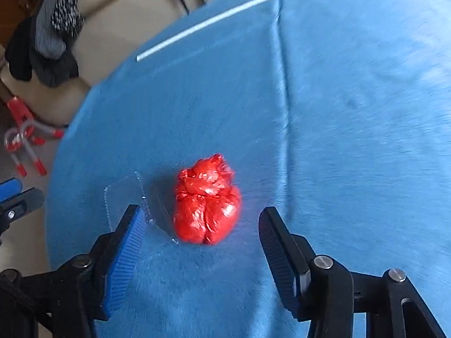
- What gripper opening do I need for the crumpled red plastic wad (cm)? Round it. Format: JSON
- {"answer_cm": 5}
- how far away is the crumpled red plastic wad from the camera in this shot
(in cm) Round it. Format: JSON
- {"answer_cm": 21}
